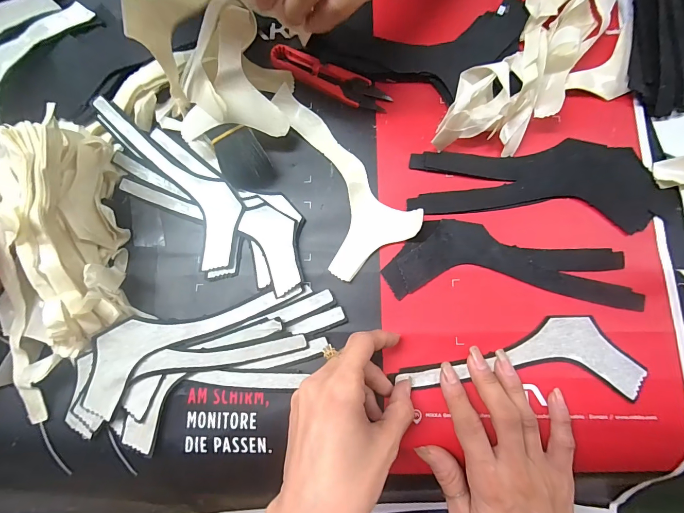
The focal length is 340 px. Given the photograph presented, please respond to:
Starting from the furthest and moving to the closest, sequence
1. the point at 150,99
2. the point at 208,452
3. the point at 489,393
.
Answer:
the point at 150,99
the point at 208,452
the point at 489,393

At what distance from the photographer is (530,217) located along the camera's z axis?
0.284 m

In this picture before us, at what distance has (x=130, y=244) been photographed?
30.5 cm

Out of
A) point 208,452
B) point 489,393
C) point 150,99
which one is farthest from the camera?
point 150,99

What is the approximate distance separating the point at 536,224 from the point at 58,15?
0.487m

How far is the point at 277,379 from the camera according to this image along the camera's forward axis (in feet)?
0.905

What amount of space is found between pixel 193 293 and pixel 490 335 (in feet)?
0.820

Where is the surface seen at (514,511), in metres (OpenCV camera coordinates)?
(0.114, 0.169, 0.226)

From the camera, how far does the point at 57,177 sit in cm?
25.1

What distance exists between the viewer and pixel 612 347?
0.855 ft

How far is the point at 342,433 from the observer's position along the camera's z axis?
0.197 metres

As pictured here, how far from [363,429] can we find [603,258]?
23.1 cm

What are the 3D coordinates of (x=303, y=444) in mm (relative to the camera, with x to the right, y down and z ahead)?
(-23, 113, 206)

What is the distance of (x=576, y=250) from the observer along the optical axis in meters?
0.275

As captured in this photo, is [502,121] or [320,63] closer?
[502,121]

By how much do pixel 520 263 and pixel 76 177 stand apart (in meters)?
0.356

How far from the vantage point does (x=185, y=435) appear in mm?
275

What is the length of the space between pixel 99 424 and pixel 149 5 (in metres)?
0.302

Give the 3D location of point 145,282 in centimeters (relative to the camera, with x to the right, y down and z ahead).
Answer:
(-17.3, 2.3, 30.0)

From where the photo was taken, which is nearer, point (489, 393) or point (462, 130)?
point (489, 393)

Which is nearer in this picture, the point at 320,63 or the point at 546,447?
the point at 546,447

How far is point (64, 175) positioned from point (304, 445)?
259 millimetres

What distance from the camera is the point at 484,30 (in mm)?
309
